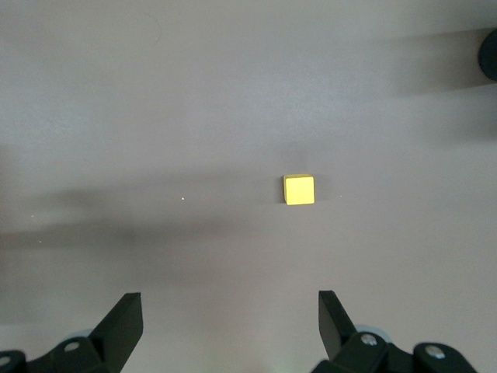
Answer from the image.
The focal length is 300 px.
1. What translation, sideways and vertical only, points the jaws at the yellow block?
3.9 inches to the right; 0.7 inches up
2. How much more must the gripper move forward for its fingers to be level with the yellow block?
about 15.1 inches
